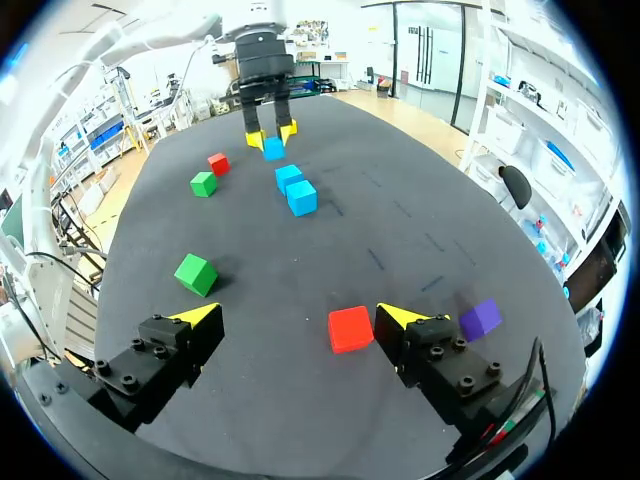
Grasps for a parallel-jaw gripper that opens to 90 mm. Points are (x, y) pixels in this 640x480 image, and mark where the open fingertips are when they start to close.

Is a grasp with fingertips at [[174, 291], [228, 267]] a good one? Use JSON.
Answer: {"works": true}

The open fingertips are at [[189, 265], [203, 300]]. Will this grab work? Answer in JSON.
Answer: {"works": true}

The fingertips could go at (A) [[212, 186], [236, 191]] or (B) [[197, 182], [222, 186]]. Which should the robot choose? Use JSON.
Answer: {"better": "B", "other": "finger_hits_object"}

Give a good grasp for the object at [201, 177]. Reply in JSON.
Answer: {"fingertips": [[184, 198], [228, 180]]}

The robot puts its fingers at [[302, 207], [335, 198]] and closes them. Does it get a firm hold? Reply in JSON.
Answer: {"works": false, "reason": "finger_hits_object"}

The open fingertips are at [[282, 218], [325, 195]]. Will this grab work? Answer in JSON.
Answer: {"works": true}

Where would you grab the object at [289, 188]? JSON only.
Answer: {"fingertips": [[282, 209], [320, 197]]}

